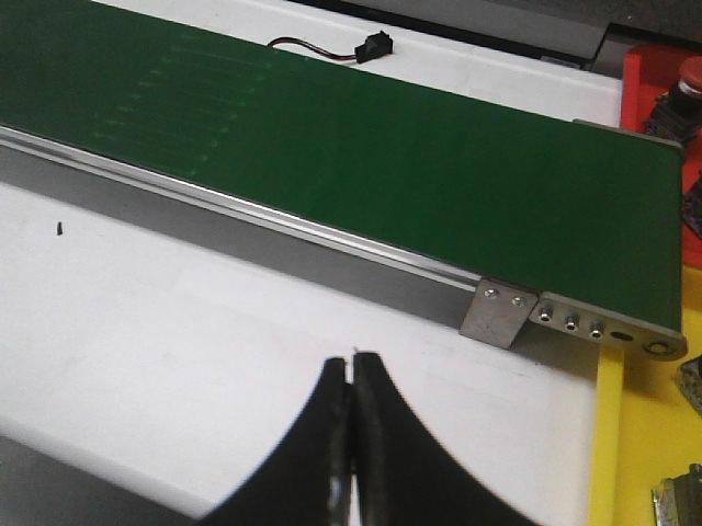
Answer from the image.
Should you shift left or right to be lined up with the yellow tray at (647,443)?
Right
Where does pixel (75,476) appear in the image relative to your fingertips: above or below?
Below
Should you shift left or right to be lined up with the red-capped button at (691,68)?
Right
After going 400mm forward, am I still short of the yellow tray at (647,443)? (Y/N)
N
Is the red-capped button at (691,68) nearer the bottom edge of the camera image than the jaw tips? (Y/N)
N
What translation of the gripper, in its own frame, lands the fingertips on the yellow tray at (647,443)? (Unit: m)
0.176m right, 0.152m down, 0.169m forward
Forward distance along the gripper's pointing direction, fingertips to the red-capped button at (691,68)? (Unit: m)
0.342m
